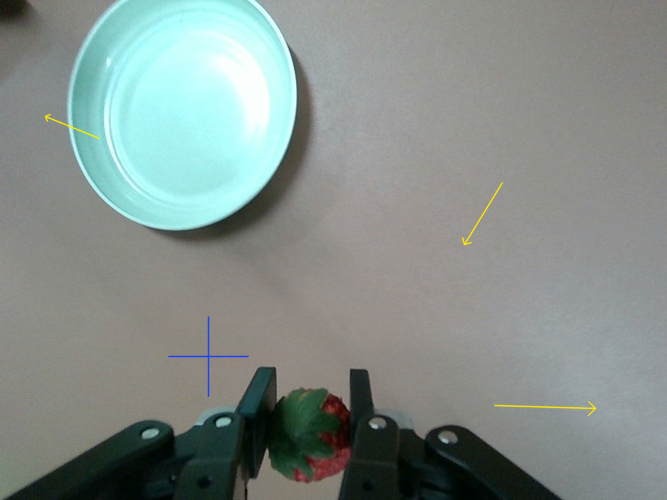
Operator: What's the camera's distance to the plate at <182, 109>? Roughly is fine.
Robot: About 339 mm
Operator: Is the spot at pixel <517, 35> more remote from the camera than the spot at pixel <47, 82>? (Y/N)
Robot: N
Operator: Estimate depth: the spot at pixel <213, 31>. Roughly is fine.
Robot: About 331 mm
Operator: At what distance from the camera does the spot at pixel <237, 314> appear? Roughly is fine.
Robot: About 337 mm
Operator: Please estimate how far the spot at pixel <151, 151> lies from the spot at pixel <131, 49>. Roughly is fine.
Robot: About 88 mm
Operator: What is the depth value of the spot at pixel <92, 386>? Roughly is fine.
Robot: About 366 mm
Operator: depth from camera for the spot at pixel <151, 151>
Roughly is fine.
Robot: About 344 mm
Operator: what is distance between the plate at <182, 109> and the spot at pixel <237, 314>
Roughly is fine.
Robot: About 180 mm
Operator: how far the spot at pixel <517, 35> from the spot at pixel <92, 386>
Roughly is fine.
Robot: About 457 mm
